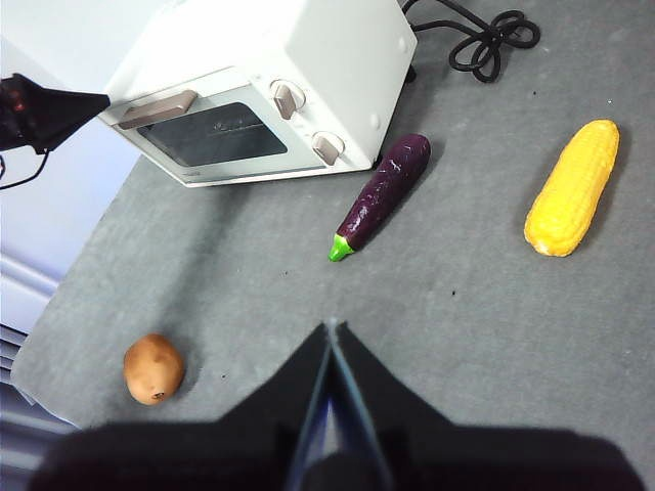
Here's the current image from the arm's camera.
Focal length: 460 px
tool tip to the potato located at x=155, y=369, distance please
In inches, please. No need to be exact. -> Approximately 18 inches.
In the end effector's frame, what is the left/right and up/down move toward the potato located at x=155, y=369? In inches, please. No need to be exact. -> 8 inches to the left, 10 inches down.
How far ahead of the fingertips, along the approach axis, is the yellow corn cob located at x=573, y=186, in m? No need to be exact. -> Approximately 0.24 meters.
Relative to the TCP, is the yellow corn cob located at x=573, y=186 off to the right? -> Yes.
